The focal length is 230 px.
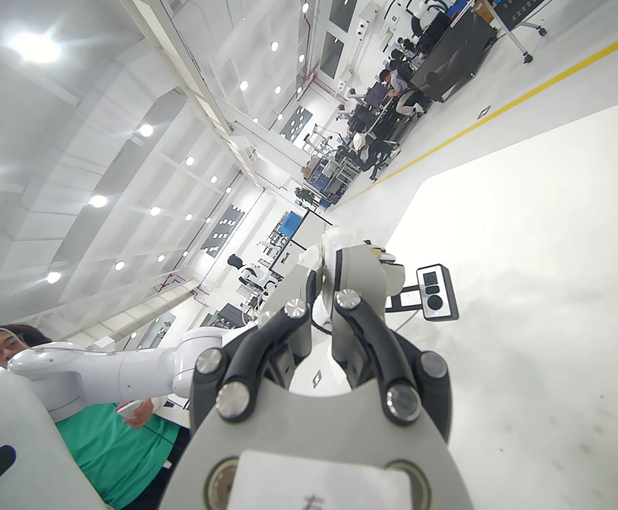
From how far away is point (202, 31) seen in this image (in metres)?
3.08

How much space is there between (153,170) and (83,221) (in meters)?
1.35

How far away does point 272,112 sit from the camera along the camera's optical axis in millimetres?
6558

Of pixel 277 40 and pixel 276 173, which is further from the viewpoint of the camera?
pixel 276 173

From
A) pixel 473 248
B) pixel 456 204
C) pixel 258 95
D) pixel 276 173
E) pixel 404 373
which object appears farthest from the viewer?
pixel 276 173

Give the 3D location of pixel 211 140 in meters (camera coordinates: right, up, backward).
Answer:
(-2.129, 2.256, -4.921)

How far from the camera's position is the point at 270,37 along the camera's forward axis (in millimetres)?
4483

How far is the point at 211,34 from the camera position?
10.653 feet

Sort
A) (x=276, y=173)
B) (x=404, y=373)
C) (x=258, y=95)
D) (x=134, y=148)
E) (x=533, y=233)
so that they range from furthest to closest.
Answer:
(x=276, y=173)
(x=258, y=95)
(x=134, y=148)
(x=533, y=233)
(x=404, y=373)

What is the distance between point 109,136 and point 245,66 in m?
2.94

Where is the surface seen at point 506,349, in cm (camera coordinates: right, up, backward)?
(21.4, -11.5, -23.8)

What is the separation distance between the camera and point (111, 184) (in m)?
3.29

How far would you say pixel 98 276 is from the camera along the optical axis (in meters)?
3.98

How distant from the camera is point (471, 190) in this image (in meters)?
0.46

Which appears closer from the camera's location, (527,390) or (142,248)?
(527,390)

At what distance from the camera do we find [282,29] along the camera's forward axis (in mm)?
4692

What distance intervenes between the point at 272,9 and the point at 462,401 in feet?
20.04

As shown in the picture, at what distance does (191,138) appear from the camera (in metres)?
4.36

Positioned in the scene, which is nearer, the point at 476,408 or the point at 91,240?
the point at 476,408

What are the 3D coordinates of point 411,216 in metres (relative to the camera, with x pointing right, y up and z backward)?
(0.285, 0.077, -0.640)

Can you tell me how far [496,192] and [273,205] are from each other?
6.62 m

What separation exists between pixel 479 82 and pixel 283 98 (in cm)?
528.0

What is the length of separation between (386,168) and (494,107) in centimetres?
257.1
